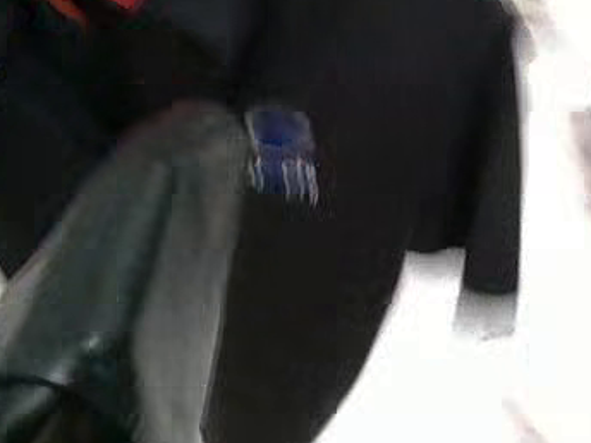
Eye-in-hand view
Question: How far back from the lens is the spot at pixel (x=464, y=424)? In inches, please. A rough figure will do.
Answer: I'd estimate 33 in.

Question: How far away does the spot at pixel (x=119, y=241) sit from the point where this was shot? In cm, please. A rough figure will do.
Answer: 7 cm, roughly.

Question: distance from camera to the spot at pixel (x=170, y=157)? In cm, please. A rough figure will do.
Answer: The camera is 8 cm from the spot at pixel (x=170, y=157).

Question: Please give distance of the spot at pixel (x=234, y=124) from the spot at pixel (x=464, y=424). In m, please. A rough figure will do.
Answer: ~0.82 m

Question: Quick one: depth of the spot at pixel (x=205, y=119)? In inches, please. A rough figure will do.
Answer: The spot at pixel (x=205, y=119) sits about 4 in away.

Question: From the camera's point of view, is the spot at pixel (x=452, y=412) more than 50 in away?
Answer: nope

